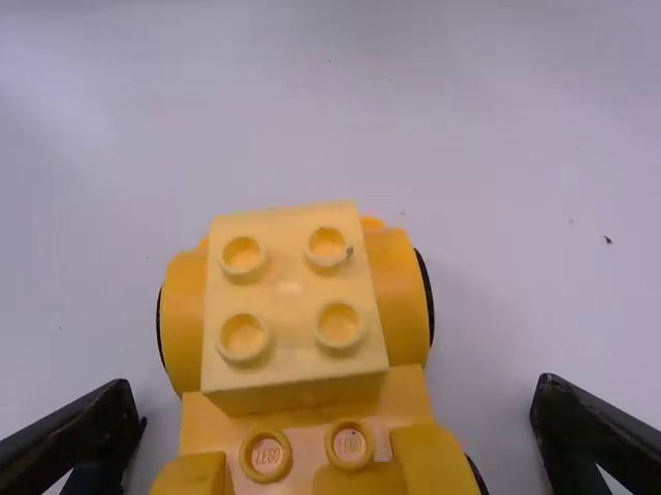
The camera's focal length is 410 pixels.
(1) Which way in the onboard image, up or down, gets the tool pointing at the block @ (292, 339)? Format: JSON
Solution: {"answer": "up"}
